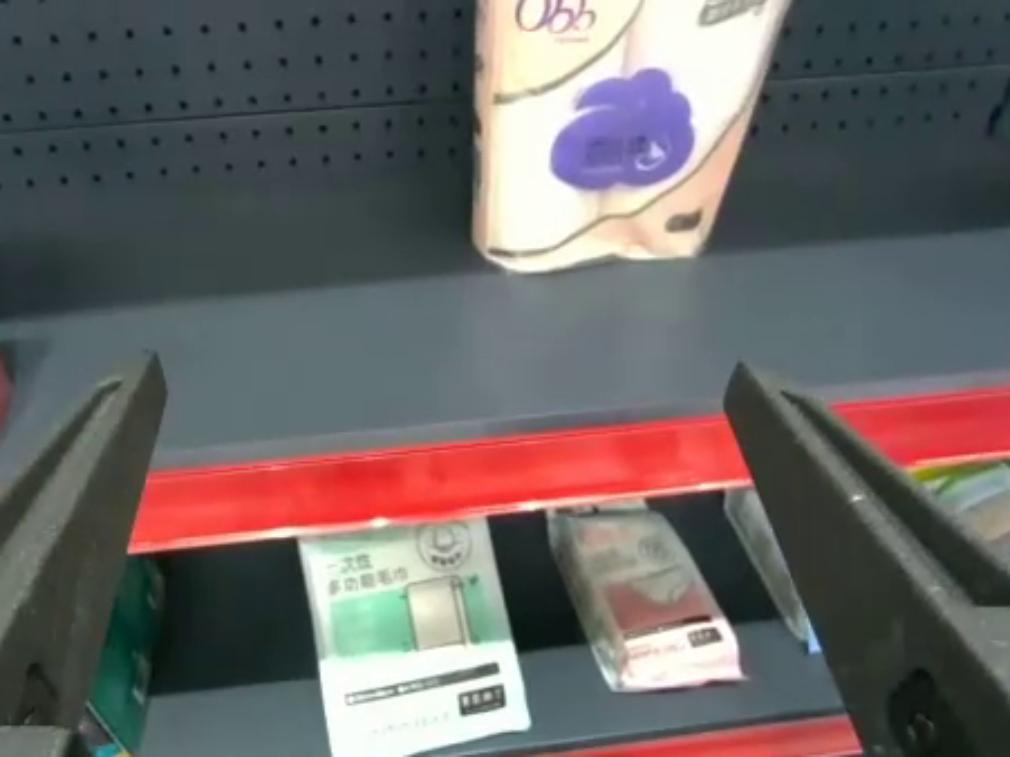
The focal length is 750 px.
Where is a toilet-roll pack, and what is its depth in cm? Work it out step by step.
Position in the image: (616, 79)
Endpoints: (475, 135), (742, 135)
Apparent size = 742 - 475 = 267 px
Physical size ≈ 14.7 cm
Depth = focal length * physical size / apparent size = 750 * 14.7 / 267 = 41.3 cm
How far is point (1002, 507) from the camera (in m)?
0.750
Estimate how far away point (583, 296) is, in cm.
44.3
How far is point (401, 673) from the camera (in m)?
0.636
